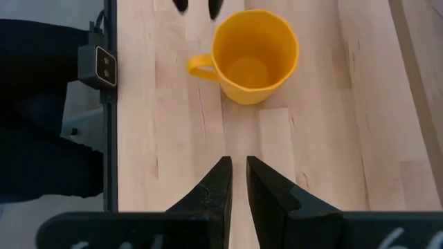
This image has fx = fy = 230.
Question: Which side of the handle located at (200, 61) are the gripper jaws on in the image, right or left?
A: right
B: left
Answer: A: right

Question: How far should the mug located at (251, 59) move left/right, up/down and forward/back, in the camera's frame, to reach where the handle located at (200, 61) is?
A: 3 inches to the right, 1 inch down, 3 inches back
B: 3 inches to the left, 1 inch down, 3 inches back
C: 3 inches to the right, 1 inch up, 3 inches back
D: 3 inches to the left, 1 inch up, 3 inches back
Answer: B: 3 inches to the left, 1 inch down, 3 inches back

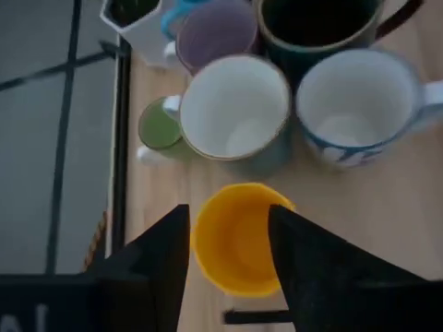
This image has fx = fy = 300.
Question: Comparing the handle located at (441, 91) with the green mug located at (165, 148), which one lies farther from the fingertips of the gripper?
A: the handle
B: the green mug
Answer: B: the green mug

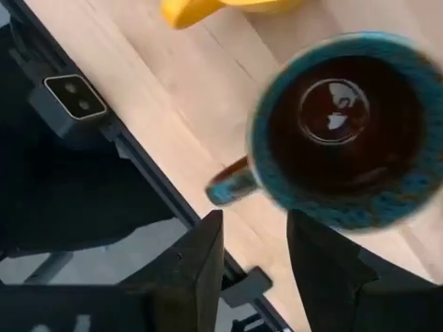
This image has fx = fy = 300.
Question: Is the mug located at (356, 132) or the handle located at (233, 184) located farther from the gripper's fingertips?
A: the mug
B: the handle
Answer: A: the mug

